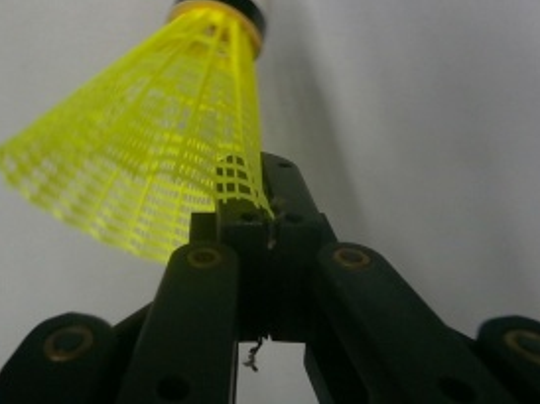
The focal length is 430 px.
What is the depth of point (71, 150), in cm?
8.0
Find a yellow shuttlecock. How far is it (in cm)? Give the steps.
Location: (138, 152)
Endpoints: (118, 62), (240, 198)
Span in the image = √((240 - 118)² + (198 - 62)²) = 183 px
Real span ≈ 3.5 cm
Distance from the camera = focal length · real span / span in the image = 430 · 3.5 / 183 = 8.2 cm
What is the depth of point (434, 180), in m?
0.148
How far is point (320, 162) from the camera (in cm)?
15.6
